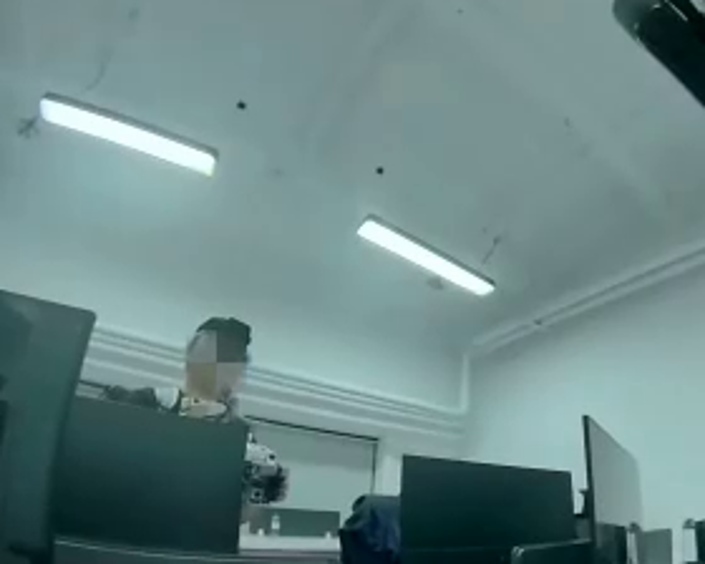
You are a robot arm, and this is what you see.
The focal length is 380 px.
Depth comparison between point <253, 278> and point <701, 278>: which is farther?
Point <253, 278> lies farther out.
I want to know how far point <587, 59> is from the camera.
Close to 1.93 metres.
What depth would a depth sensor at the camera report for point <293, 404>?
Maybe 3.42 metres.
